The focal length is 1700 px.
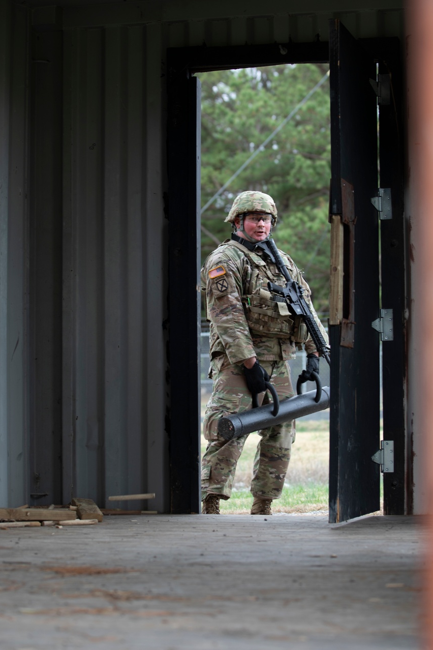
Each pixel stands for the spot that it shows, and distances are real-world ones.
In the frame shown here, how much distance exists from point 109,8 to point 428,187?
842 centimetres

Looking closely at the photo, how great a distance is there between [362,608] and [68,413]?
5888mm

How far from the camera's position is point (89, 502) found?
10.1 m

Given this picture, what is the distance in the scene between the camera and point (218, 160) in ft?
141

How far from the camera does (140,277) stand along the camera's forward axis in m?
10.8

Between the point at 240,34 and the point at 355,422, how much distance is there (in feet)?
9.19

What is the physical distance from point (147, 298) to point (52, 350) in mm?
720

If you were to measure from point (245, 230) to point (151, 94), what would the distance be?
1797 millimetres

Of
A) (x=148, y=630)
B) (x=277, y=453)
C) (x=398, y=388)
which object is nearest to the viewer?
(x=148, y=630)

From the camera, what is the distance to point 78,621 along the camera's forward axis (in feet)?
15.9

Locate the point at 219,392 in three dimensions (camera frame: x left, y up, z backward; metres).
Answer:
(-0.02, -0.46, -11.56)

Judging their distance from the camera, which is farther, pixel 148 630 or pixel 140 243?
pixel 140 243

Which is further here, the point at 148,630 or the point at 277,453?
the point at 277,453

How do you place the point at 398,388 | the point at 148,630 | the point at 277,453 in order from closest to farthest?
the point at 148,630, the point at 398,388, the point at 277,453

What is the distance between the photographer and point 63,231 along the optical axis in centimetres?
1092

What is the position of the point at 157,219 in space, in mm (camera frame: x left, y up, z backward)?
(375, 668, -10768)

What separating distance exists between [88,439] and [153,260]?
3.98 feet

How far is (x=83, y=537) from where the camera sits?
8.15 metres

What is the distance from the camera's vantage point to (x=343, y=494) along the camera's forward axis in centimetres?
893

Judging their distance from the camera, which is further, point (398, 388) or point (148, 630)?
point (398, 388)

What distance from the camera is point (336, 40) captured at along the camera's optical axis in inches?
355

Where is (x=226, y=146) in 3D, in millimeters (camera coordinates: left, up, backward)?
(-266, 4550, -43403)

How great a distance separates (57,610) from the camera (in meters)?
5.11
